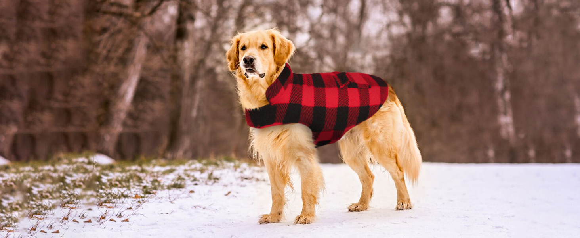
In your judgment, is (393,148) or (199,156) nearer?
(393,148)

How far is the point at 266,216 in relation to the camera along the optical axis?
16.6 feet

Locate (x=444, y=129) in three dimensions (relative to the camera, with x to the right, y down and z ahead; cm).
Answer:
(680, 46, 2083)

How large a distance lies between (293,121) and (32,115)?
15152mm

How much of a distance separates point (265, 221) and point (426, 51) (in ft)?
53.4

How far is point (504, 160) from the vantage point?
64.7ft

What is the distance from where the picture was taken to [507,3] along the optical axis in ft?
61.1

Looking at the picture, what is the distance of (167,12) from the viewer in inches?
668

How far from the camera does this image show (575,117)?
62.2 ft

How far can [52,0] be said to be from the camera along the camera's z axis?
15570 mm

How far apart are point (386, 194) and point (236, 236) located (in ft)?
11.5

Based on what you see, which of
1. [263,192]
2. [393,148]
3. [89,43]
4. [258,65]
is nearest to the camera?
[258,65]

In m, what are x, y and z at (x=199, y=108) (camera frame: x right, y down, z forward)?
(-3.25, -0.39, 16.98)

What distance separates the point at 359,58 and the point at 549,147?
8896mm

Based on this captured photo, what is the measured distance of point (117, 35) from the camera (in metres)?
14.1

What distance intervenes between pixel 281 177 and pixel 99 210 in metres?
2.05

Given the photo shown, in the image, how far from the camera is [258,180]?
8289 mm

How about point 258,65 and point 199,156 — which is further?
point 199,156

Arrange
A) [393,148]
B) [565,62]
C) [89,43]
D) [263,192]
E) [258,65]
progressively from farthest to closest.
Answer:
[565,62] > [89,43] > [263,192] > [393,148] > [258,65]

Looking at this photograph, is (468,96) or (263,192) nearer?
(263,192)

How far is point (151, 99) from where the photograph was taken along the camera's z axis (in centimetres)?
2270

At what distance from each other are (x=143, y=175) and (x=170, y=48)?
6302 mm

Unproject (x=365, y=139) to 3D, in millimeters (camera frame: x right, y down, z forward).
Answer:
(901, 242, 5609)
